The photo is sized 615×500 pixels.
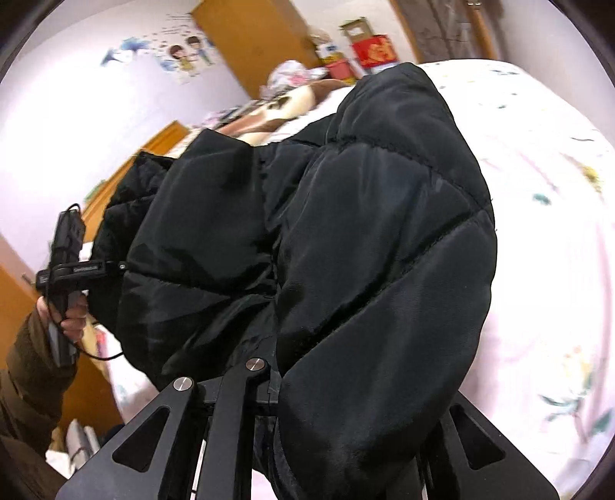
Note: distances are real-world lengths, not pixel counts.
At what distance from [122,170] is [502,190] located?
1.88m

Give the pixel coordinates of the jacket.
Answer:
(346, 239)

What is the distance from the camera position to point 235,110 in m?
1.56

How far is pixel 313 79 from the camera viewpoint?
1.61 meters

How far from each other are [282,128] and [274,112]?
20.5 centimetres

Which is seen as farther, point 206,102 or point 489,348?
point 206,102

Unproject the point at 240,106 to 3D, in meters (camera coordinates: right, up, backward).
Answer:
(-0.529, 1.242, -1.590)

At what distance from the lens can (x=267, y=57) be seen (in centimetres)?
169.8

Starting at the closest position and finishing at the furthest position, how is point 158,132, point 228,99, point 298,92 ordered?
1. point 298,92
2. point 158,132
3. point 228,99

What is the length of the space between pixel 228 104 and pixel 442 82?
2.14m

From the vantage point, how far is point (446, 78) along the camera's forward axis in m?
0.47

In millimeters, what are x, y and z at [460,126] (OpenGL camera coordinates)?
(276, 235, -305)

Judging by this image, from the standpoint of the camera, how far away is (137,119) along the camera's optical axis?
49.54 inches

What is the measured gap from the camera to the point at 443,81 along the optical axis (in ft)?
1.54

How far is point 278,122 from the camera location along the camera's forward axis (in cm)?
83.7

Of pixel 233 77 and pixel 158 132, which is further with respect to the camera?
pixel 233 77

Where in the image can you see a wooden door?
[253,39]

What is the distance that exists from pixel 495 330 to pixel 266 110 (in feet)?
3.75

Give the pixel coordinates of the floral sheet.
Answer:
[557, 230]

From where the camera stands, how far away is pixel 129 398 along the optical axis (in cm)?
29.4
